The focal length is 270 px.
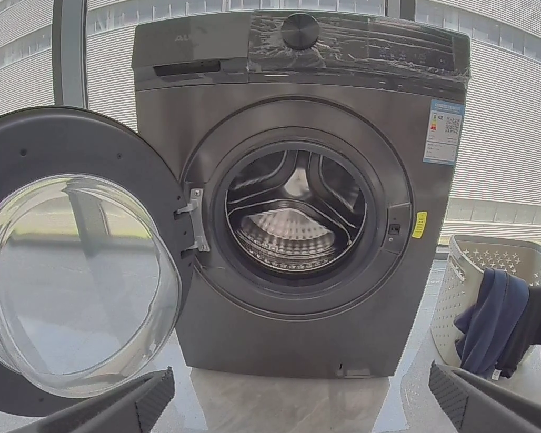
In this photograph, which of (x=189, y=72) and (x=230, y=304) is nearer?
(x=189, y=72)

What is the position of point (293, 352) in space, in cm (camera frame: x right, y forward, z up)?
(5.5, 63.2, -34.0)

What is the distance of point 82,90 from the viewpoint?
45.24 inches

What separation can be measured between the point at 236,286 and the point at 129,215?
0.945 feet

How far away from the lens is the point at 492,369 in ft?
1.749

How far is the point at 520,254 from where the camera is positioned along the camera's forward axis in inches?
27.70

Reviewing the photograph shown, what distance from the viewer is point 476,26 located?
91.4cm

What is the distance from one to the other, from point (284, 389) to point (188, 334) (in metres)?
0.299

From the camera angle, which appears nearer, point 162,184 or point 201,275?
point 162,184

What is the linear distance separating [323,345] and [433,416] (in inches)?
14.31

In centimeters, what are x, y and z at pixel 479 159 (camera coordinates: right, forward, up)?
(106.1, 115.3, 31.3)

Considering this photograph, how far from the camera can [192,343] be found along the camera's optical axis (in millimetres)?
662

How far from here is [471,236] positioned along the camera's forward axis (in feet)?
2.397

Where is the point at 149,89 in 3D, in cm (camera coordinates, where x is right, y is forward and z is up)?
(-21.7, 44.9, 22.7)

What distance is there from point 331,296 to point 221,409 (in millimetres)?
415

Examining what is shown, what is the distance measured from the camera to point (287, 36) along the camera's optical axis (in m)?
0.380

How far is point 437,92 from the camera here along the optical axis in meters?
0.391

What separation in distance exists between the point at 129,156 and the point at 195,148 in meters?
0.133

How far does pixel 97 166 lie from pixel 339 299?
1.673ft

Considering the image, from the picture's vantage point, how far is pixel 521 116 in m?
1.039

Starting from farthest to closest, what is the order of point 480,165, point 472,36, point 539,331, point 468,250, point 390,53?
1. point 480,165
2. point 472,36
3. point 468,250
4. point 539,331
5. point 390,53

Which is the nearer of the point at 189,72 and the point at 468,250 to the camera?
the point at 189,72

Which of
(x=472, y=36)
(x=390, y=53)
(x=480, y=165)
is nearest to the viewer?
(x=390, y=53)
